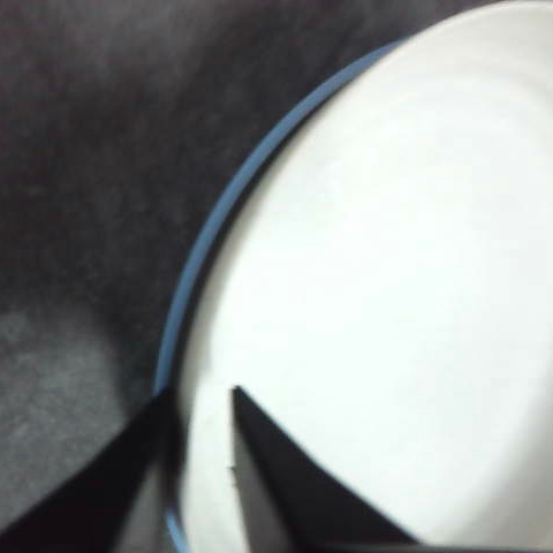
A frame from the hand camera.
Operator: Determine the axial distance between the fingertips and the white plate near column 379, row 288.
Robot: 4.4 cm
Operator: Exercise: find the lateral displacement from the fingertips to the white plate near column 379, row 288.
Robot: Right: 5.3 cm
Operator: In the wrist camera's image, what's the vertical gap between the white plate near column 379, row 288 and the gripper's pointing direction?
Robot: Up: 1.2 cm
